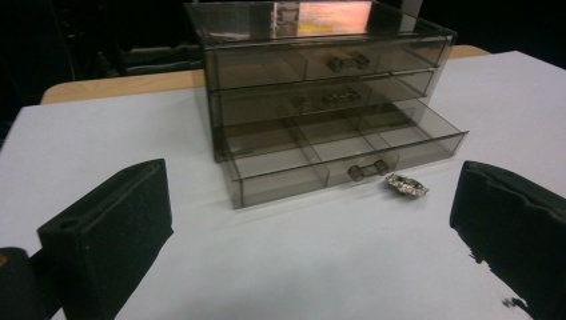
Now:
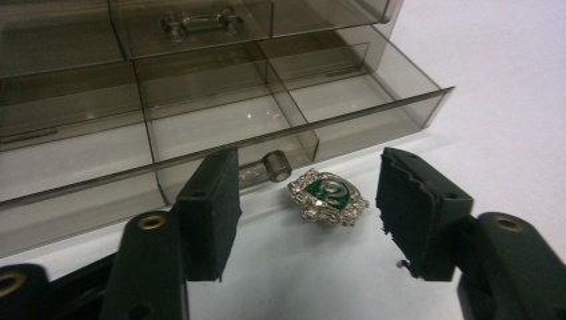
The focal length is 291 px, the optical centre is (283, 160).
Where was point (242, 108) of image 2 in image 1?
[345, 142]
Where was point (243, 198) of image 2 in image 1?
[359, 186]
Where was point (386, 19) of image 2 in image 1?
[425, 95]
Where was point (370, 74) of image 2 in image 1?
[415, 125]
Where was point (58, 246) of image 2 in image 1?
[276, 202]
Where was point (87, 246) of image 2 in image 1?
[290, 203]
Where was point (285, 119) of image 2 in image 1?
[371, 148]
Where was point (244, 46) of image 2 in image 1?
[352, 109]
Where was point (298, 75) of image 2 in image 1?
[374, 125]
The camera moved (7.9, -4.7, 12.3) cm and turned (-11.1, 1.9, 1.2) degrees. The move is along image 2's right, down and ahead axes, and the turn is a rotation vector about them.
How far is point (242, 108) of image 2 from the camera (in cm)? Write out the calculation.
Match in image 1: (345, 142)
Lens distortion: small
Corrected for the turn = (345, 142) rotated by (11.1, -1.9, -1.2) degrees = (336, 83)
Shift in x = 336 - 242 = 94 px
Pixels from centre = 336 - 283 = 53 px
Depth = (focal length · move right - pixels from centre · move ahead) / shift = (291 · 7.9 - 53 · 12.3) / 94 = (2298.9 - 651.9) / 94 = 1647 / 94 = 17.5 cm
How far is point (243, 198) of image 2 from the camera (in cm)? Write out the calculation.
Match in image 1: (359, 186)
Lens distortion: small
Corrected for the turn = (359, 186) rotated by (11.1, -1.9, -1.2) degrees = (349, 128)
Shift in x = 349 - 243 = 106 px
Pixels from centre = 349 - 283 = 66 px
Depth = (focal length · move right - pixels from centre · move ahead) / shift = (291 · 7.9 - 66 · 12.3) / 106 = (2298.9 - 811.8) / 106 = 1487.1 / 106 = 14.0 cm
